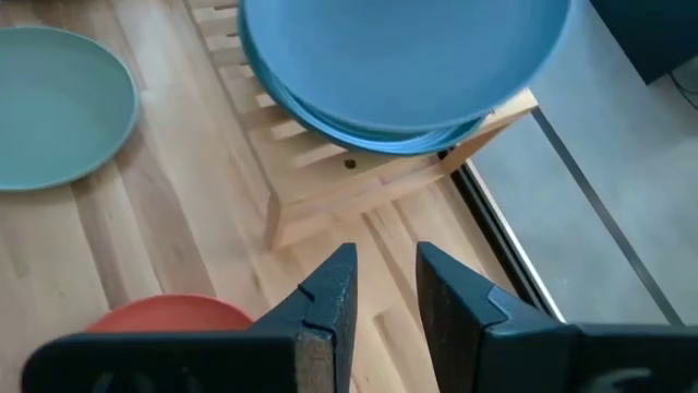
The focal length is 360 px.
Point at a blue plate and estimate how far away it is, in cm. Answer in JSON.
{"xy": [404, 66], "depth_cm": 22.6}
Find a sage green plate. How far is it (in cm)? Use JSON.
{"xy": [69, 93], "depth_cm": 37.8}
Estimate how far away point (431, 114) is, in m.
0.211
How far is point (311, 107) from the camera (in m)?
0.212
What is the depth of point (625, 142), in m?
1.930
